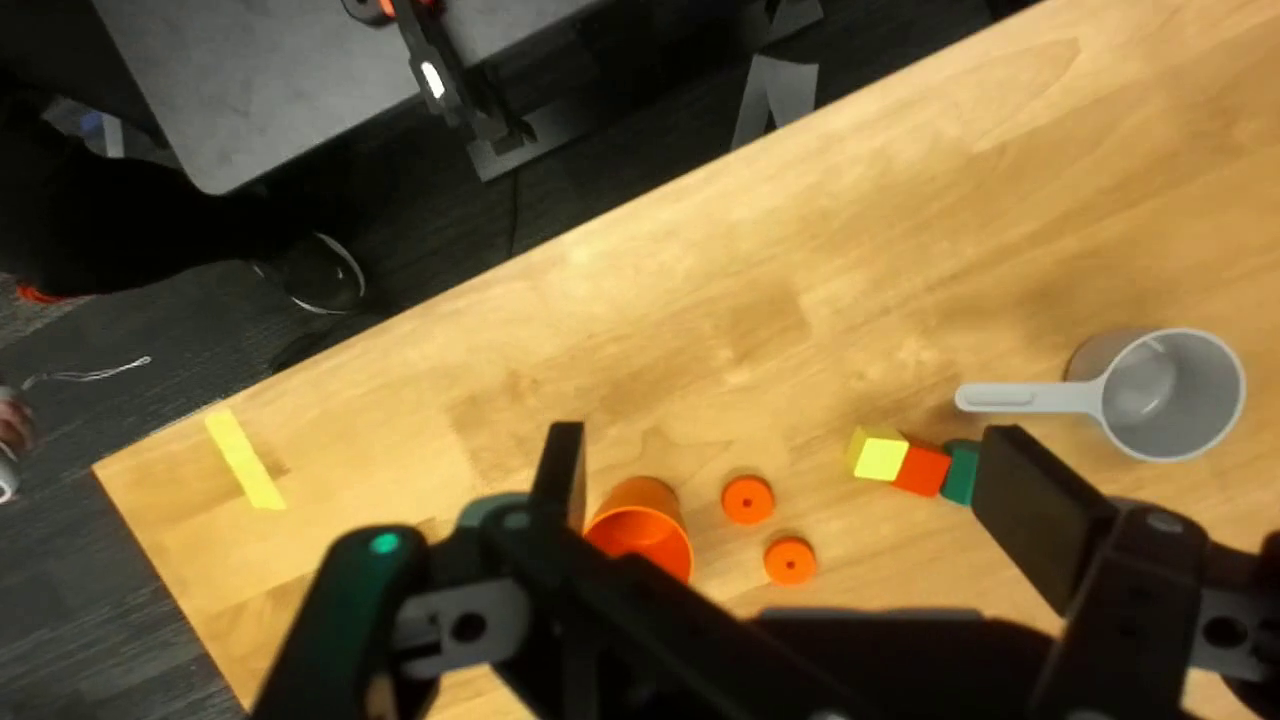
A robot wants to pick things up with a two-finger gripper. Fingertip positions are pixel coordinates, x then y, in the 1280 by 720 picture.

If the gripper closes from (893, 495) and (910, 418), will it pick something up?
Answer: Yes

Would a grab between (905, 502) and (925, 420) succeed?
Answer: Yes

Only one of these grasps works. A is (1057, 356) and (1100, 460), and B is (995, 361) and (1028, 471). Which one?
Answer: A

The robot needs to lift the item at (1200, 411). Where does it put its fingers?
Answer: [[1064, 344], [1089, 457]]

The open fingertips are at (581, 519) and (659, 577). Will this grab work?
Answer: No

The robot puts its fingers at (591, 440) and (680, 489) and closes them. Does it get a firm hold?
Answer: No

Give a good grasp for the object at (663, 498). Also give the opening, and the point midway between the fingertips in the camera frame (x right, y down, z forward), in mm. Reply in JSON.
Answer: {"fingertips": [[645, 517], [652, 476]], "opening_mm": 30, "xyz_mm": [4, 89, 488]}

